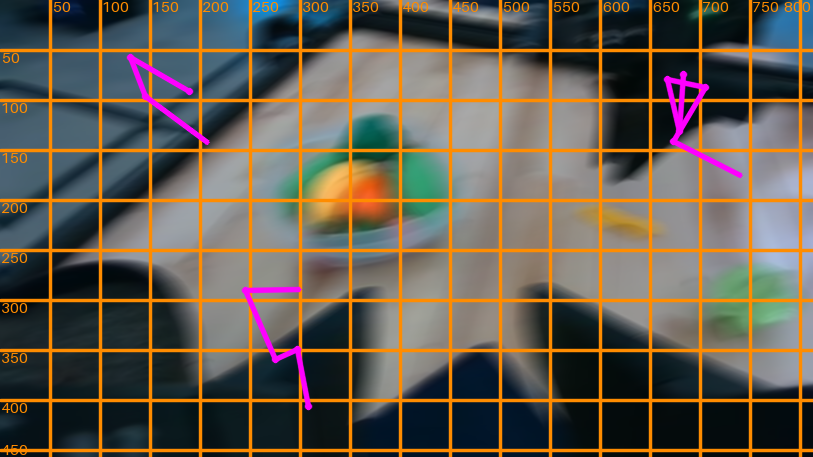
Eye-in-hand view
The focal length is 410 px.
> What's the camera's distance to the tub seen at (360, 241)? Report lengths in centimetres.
~32.4cm
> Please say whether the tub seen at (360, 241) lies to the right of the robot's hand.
No
